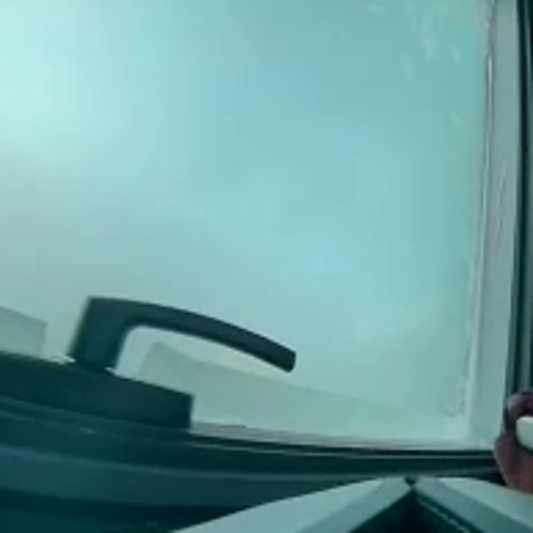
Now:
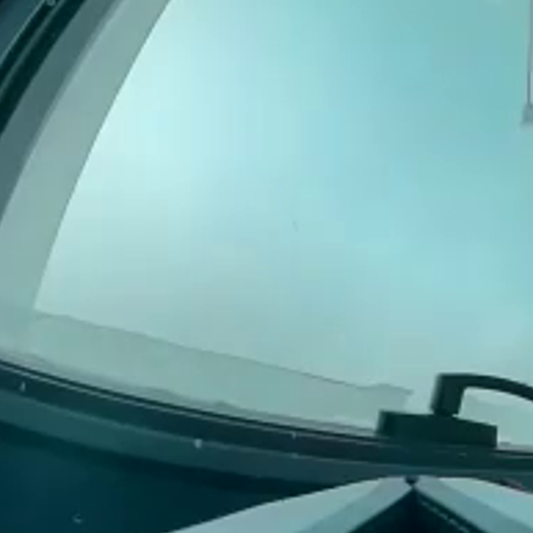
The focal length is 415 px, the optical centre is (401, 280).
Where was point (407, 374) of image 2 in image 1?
[48, 299]
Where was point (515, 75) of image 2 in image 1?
out of view
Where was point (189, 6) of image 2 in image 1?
out of view
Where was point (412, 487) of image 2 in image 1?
on the gripper
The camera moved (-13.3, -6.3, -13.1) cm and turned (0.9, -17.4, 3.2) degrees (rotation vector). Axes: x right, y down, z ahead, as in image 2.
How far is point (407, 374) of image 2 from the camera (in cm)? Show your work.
Same point in image 1: (48, 299)
Lens distortion: too large to triangulate
Depth ~ 38.3 cm
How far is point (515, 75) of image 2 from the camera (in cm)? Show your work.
Same point in image 1: out of view, so can't triangulate
Depth ~ 54.3 cm
